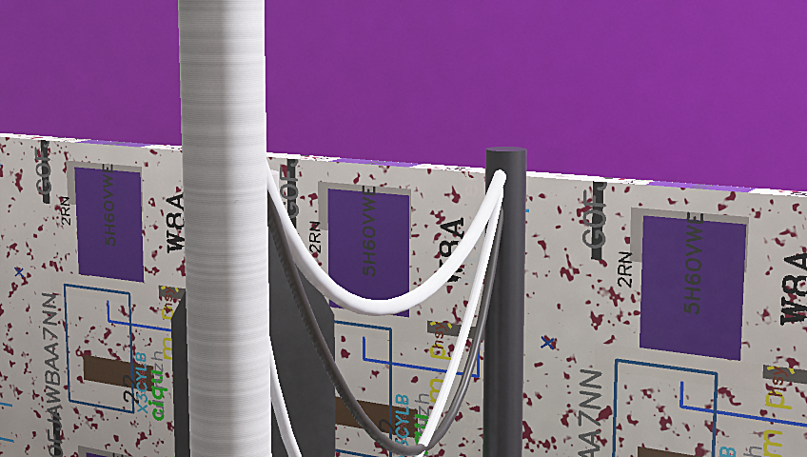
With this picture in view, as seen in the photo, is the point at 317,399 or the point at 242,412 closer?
the point at 242,412

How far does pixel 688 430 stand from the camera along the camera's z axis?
0.908 metres

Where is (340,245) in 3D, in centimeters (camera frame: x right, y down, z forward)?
(-4.4, 1.2, 101.3)

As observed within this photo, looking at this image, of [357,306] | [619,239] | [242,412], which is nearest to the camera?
[242,412]

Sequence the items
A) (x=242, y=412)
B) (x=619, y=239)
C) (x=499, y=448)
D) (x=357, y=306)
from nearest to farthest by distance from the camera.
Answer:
(x=242, y=412) < (x=357, y=306) < (x=499, y=448) < (x=619, y=239)

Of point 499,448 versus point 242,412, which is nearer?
point 242,412

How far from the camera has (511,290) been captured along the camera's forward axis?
0.719 metres

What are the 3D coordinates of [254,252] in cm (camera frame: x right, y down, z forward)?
(-4.6, 0.8, 44.6)

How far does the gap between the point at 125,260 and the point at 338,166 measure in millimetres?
211

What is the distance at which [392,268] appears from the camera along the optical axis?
3.265ft

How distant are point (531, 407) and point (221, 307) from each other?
1.777ft

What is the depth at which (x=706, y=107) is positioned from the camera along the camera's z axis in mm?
3881

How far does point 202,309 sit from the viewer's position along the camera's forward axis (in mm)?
447

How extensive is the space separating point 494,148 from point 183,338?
0.626 feet

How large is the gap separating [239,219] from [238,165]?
17 millimetres

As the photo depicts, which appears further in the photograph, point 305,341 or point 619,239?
point 619,239

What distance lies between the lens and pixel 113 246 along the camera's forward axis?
1114mm

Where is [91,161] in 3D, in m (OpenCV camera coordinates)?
(-0.240, -0.052, 1.112)

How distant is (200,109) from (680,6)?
3590mm

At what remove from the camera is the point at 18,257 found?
1165mm

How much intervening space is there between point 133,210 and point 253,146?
677mm

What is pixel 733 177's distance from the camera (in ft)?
12.662

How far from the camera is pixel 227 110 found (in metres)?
0.435
